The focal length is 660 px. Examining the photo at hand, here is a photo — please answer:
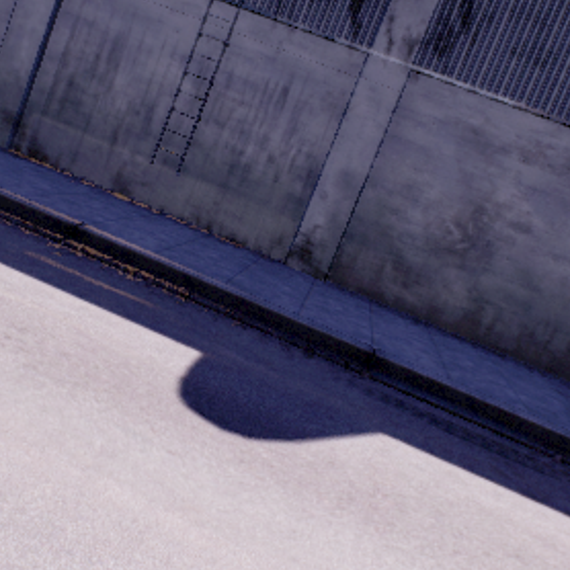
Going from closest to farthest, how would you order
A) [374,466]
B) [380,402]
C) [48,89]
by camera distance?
[374,466], [380,402], [48,89]

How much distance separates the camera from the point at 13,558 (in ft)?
11.8

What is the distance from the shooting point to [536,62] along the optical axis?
13.4 metres

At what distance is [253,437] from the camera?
6226 mm

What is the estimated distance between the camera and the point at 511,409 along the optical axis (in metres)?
9.96

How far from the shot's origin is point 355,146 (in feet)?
45.5

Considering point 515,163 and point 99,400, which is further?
point 515,163

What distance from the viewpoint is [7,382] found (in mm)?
5313

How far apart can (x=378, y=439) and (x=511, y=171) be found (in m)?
8.40

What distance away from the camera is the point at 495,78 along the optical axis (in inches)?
533

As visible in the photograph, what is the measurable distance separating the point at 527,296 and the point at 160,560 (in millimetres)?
11731

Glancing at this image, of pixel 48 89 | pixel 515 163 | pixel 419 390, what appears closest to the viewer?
pixel 419 390

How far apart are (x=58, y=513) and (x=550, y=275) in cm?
1222

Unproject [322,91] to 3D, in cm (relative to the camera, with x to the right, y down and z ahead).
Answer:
(81, -426, 1397)

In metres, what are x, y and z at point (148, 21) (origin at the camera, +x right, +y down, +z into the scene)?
(-3.10, -6.00, 14.16)

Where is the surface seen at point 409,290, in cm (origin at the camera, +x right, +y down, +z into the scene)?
(265, 4, 1444)

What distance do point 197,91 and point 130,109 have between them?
1.64 m

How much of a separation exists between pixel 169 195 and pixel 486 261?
279 inches

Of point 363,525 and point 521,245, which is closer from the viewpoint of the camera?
point 363,525

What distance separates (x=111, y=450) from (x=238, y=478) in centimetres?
105

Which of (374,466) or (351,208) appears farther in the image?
(351,208)

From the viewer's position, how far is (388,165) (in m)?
14.1

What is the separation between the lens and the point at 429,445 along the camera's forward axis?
313 inches
